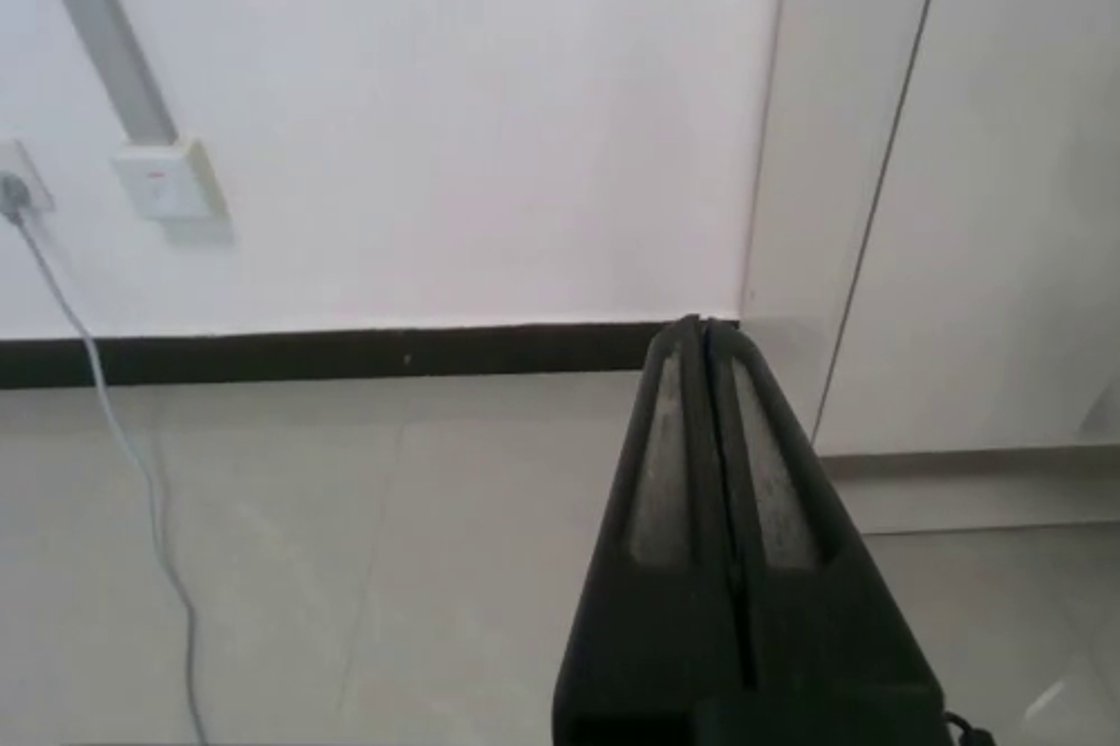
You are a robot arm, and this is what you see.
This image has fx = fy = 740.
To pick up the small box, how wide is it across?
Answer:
Around 55 millimeters
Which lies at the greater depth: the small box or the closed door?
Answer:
The small box
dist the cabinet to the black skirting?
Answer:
Around 419 millimeters
